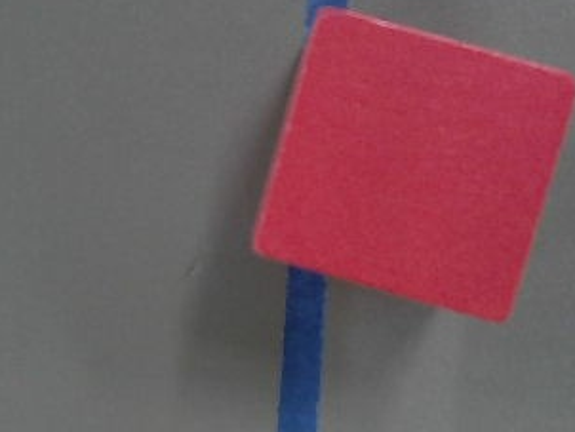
farther from camera: the spot at pixel x=16, y=394 than the spot at pixel x=492, y=118? Yes or no?
Answer: Yes
What's the camera depth reading for the spot at pixel x=391, y=406, in centimetres?
Answer: Approx. 22.3 cm
Give me the depth of the spot at pixel x=450, y=31. Answer in centimetres.
Answer: Approx. 21.6 cm
Is the distance from the camera to the spot at pixel x=450, y=107 greater than the distance to the spot at pixel x=29, y=117? Yes or no?
Answer: No
What's the distance to the spot at pixel x=509, y=265 from the camera position, in centimetres?
Answer: Approx. 17.0 cm
